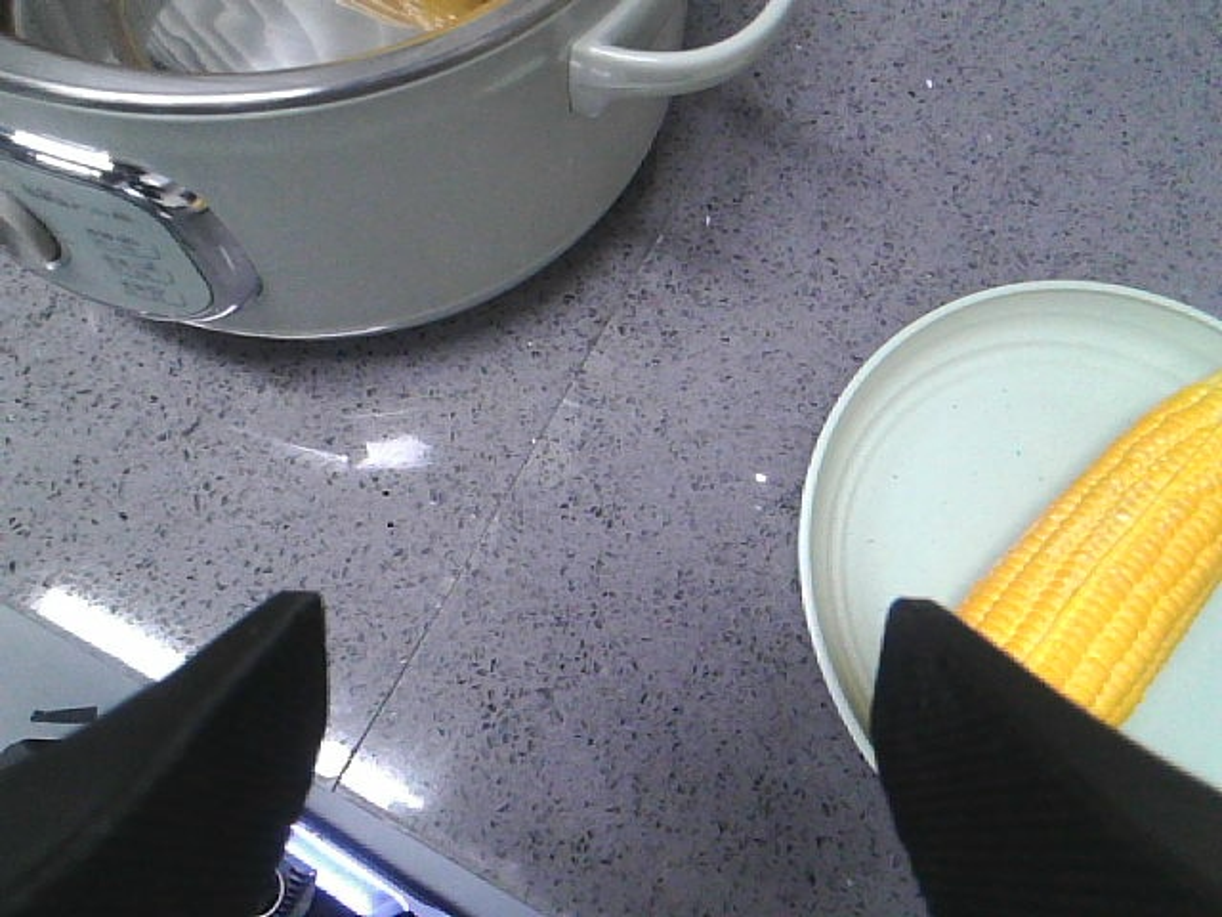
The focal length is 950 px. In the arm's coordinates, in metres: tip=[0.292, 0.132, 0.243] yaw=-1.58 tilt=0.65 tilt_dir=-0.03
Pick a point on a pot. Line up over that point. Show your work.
Pot: at (367, 176)
Where the gripper would land: (583, 690)
Error right in the picture ≈ -0.055 m
Error up in the picture ≈ 0.113 m
Picture right, in the arm's axes = (cos(yaw), sin(yaw)) = (cos(-1.58), sin(-1.58)) = (-0.009, -1.000)
Picture up, in the arm's axes = (-sin(yaw), cos(yaw)) = (1.000, -0.009)
Move = error right × picture right + error up × picture up = -0.055 × (-0.009, -1.000) + 0.113 × (1.000, -0.009) = (0.113, 0.054) m
New position = tip + move = (0.292, 0.132) + (0.113, 0.054) = (0.405, 0.186) m
Distance to move = √(0.113² + 0.054²) = 0.125 m
Already lined up (within 0.02 m)? 0.125 ≥ 0.02, so no
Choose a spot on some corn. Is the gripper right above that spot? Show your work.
Corn: at (1096, 593)
Where the gripper would land: (583, 690)
Error right in the picture ≈ 0.144 m
Error up in the picture ≈ 0.029 m
Picture right, in the arm's axes = (cos(yaw), sin(yaw)) = (cos(-1.58), sin(-1.58)) = (-0.009, -1.000)
Picture up, in the arm's axes = (-sin(yaw), cos(yaw)) = (1.000, -0.009)
Move = error right × picture right + error up × picture up = 0.144 × (-0.009, -1.000) + 0.029 × (1.000, -0.009) = (0.028, -0.144) m
New position = tip + move = (0.292, 0.132) + (0.028, -0.144) = (0.320, -0.012) m
Distance to move = √(0.028² + (-0.144)²) = 0.147 m
Lined up (within 0.02 m)? 0.147 ≥ 0.02, so no
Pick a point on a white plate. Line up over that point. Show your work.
White plate: at (982, 409)
Where the gripper would land: (583, 690)
Error right in the picture ≈ 0.134 m
Error up in the picture ≈ 0.095 m
Picture right, in the arm's axes = (cos(yaw), sin(yaw)) = (cos(-1.58), sin(-1.58)) = (-0.009, -1.000)
Picture up, in the arm's axes = (-sin(yaw), cos(yaw)) = (1.000, -0.009)
Move = error right × picture right + error up × picture up = 0.134 × (-0.009, -1.000) + 0.095 × (1.000, -0.009) = (0.094, -0.135) m
New position = tip + move = (0.292, 0.132) + (0.094, -0.135) = (0.386, -0.003) m
Distance to move = √(0.094² + (-0.135)²) = 0.165 m
Already lined up (within 0.02 m)? 0.165 ≥ 0.02, so no
